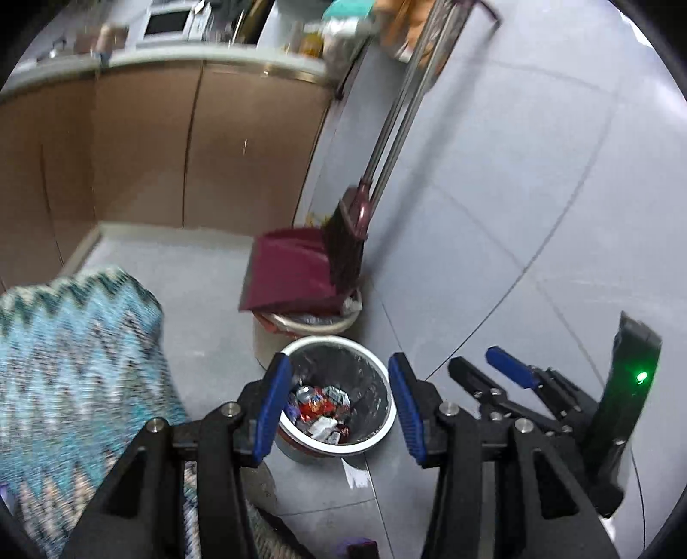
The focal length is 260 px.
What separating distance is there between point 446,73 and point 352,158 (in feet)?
1.236

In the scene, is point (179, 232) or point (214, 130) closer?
point (214, 130)

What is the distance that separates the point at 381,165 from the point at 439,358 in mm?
384

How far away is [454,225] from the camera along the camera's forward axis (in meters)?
0.420

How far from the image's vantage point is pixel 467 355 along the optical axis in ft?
1.213

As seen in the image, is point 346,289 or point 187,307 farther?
point 187,307

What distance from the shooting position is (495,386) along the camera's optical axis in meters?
0.146

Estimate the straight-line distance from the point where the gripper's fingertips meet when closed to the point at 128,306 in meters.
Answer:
0.233

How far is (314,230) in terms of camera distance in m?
0.682

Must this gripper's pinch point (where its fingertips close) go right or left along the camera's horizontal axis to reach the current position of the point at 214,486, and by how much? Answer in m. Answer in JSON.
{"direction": "left", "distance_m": 0.030}

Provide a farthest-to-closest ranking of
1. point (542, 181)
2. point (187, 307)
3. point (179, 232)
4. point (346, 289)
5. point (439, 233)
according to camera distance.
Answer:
point (179, 232) → point (187, 307) → point (346, 289) → point (439, 233) → point (542, 181)

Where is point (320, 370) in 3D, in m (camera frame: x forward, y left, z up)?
(0.586, 0.046, -0.187)

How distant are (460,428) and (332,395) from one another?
0.551 meters

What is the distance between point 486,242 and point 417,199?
214mm

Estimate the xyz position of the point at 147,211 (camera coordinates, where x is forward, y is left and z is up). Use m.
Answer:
(0.807, 0.763, 0.307)

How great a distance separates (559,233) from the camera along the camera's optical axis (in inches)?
9.27

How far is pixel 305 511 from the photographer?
1.485ft

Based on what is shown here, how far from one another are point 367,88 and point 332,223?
15.92 inches

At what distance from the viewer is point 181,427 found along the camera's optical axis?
0.069m

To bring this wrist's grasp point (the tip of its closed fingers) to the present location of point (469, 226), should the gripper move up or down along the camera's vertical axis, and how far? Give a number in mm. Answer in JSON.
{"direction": "up", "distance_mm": 137}

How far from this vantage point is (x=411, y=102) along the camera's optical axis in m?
0.372

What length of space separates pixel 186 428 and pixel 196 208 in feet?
3.309

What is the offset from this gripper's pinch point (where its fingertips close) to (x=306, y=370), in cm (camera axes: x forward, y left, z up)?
(44.5, 7.6, -14.9)

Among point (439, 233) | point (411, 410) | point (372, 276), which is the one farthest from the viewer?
point (372, 276)

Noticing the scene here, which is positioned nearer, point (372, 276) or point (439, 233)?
point (439, 233)

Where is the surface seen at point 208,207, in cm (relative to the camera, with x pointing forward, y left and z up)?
(88.1, 50.1, 31.1)

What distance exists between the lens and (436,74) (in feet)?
1.433
